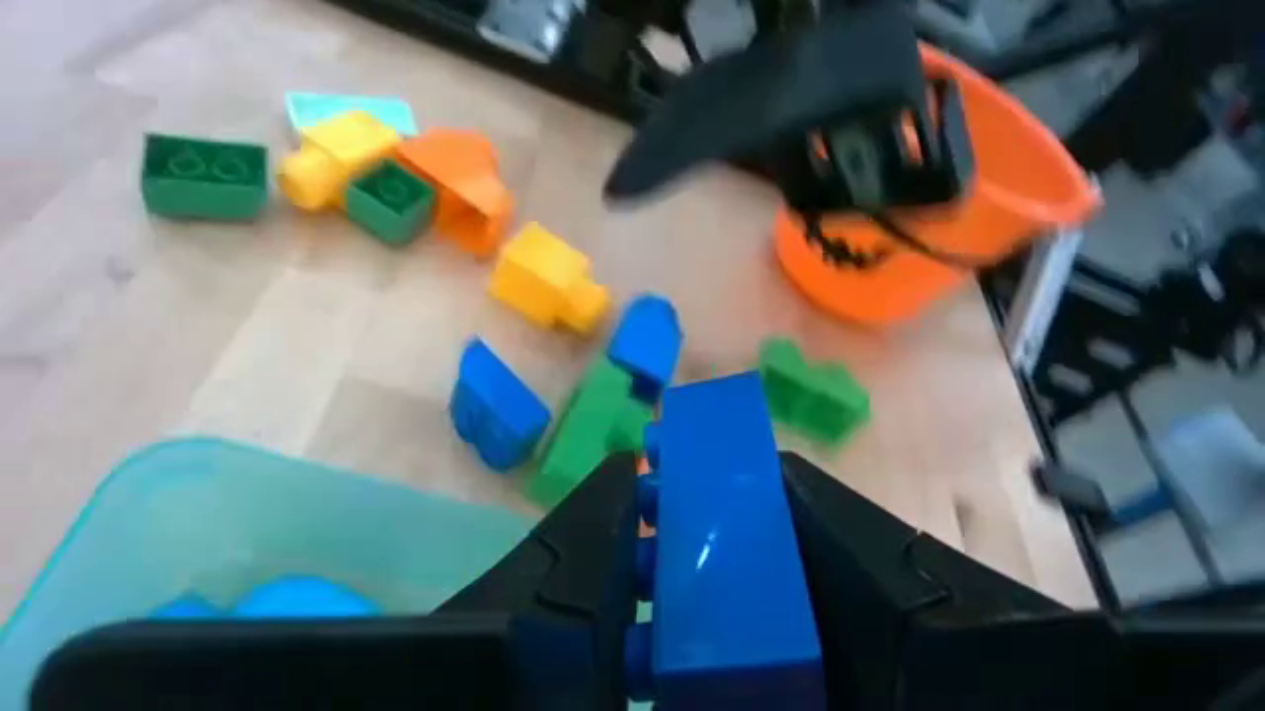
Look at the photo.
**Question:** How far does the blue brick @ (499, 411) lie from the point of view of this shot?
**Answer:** I'd estimate 25.5 cm.

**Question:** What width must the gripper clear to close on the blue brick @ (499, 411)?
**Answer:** 4.2 cm or so.

